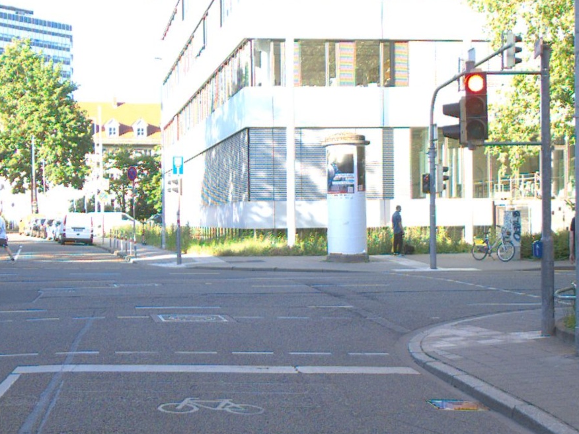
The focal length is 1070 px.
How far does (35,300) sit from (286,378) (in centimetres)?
1040

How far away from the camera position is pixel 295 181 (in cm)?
4344

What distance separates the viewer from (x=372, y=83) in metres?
48.4

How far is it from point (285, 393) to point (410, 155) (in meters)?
48.2

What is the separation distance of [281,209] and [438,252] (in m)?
9.34

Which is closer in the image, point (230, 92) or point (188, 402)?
point (188, 402)

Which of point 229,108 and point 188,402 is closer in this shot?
point 188,402

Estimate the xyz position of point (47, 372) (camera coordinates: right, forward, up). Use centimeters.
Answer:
(-249, 1082, -153)

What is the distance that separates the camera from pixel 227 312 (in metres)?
17.6

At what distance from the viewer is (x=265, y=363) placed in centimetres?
1172

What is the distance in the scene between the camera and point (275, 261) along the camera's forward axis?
3661 cm

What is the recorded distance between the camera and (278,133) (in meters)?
47.4

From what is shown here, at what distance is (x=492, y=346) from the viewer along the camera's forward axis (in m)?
12.9

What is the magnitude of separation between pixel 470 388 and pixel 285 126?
1468 inches

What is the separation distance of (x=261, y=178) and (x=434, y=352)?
34678mm

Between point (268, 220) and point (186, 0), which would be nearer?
point (268, 220)

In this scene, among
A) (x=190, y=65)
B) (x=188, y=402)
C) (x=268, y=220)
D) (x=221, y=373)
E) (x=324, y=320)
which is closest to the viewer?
(x=188, y=402)

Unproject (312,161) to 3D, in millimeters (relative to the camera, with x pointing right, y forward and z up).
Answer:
(992, 47633, 2351)

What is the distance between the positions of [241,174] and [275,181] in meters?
2.74

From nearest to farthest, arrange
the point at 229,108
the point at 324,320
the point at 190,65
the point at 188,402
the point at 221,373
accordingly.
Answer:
the point at 188,402 < the point at 221,373 < the point at 324,320 < the point at 229,108 < the point at 190,65

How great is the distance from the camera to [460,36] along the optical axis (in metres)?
48.9

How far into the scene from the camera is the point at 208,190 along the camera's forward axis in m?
61.8

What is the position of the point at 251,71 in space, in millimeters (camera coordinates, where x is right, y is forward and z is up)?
(-1710, 47360, 6179)
